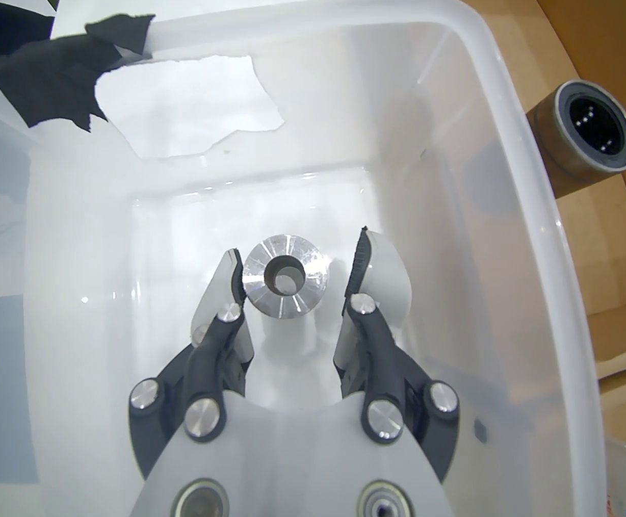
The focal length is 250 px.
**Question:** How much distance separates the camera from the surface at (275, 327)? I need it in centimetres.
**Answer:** It's roughly 15.5 cm from the lens.

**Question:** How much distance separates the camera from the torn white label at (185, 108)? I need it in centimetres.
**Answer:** It's roughly 17.4 cm from the lens.

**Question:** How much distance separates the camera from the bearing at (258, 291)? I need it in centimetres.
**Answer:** It's roughly 10.2 cm from the lens.

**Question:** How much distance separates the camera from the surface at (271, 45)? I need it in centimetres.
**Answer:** It's roughly 8.0 cm from the lens.

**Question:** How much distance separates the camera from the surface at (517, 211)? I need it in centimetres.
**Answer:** It's roughly 7.2 cm from the lens.

